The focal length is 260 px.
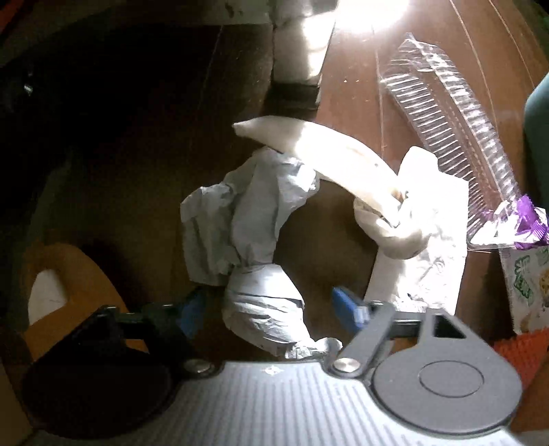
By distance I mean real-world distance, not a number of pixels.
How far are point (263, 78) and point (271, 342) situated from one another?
0.19m

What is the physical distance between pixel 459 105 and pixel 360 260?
0.454 feet

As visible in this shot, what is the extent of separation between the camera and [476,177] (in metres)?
0.17

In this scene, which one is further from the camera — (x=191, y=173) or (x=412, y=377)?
(x=191, y=173)

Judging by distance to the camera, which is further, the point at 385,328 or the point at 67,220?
the point at 67,220

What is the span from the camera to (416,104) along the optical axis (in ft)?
0.57

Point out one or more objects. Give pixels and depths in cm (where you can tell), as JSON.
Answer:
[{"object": "crumpled grey tissue", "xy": [247, 223], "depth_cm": 13.4}, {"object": "printed packet", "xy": [528, 285]}, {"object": "orange slipper", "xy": [79, 285]}, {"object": "bed leg", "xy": [302, 51], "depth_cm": 12.6}, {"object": "purple wrapper", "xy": [528, 220]}, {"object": "clear ribbed plastic tray", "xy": [453, 113]}]

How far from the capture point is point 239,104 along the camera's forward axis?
0.18m

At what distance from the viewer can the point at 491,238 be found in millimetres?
168

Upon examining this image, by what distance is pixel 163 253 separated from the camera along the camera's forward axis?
0.595 feet

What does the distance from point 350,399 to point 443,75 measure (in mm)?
200

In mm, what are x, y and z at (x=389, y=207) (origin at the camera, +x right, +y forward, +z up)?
(73, 147, 13)

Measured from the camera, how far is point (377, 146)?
0.577 ft

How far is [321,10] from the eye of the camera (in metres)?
0.09

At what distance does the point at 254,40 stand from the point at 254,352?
257mm

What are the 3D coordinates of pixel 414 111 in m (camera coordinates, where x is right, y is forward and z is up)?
(0.119, 0.173, 0.097)

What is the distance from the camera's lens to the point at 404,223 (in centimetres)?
14.5

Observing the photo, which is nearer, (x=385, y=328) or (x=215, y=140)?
(x=385, y=328)
